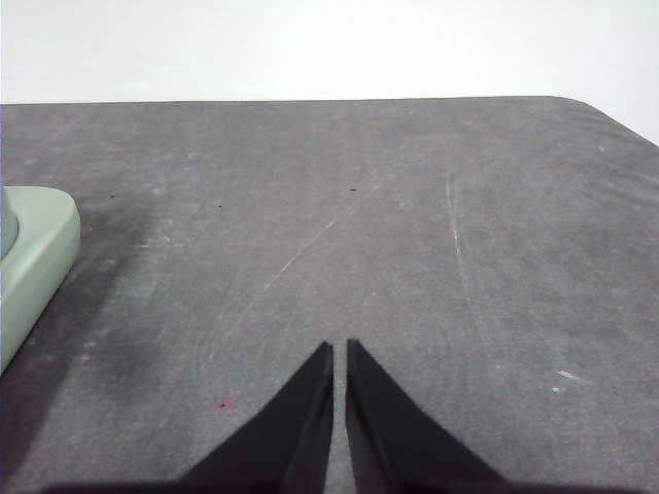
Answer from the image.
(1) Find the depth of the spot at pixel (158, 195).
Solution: Approx. 43.6cm.
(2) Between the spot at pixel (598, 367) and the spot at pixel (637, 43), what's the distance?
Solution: Approx. 62.4cm.
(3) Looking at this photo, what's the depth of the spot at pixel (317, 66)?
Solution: Approx. 66.7cm.
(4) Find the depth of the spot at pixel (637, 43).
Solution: Approx. 68.2cm.
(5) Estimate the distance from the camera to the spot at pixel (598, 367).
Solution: Approx. 27.0cm.
